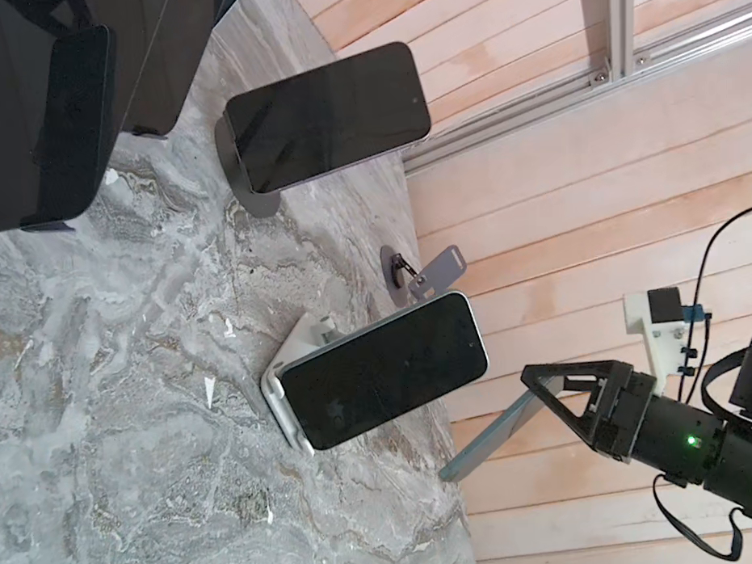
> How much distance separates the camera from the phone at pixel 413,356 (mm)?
Approx. 395 millimetres
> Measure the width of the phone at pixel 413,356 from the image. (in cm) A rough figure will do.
Approx. 7 centimetres
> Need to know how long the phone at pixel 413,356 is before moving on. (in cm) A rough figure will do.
Approx. 15 centimetres
